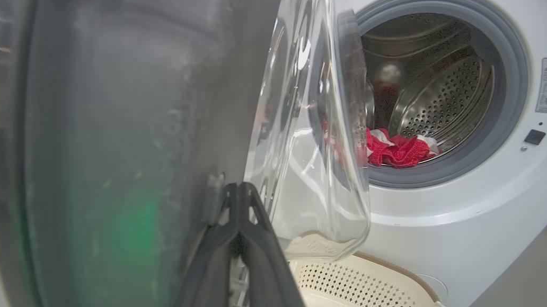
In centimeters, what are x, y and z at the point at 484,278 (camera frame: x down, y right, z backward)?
(25.8, 43.2, -54.5)

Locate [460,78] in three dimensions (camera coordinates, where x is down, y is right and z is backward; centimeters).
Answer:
(-20.2, 49.9, -73.8)

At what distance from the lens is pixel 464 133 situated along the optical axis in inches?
20.26

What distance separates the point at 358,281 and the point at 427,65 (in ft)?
1.945

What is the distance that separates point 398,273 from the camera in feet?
1.882

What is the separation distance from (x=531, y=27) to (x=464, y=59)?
34.2cm

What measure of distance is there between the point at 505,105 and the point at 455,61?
0.338m

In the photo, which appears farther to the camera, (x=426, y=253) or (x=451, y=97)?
(x=451, y=97)

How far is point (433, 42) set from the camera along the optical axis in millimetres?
698

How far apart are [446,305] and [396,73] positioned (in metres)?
0.603

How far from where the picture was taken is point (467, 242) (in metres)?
0.524

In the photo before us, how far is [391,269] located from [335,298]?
0.509 feet

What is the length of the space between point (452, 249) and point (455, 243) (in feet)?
0.051

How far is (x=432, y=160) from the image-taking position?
0.546 m

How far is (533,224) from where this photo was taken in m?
0.477

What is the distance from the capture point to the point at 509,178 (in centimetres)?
47.7

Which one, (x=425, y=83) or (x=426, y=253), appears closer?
(x=426, y=253)

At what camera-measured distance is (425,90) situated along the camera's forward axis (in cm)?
77.8

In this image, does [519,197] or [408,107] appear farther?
[408,107]

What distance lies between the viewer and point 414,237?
0.553 meters

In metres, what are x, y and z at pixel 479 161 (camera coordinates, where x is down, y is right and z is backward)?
(0.015, 0.362, -0.481)
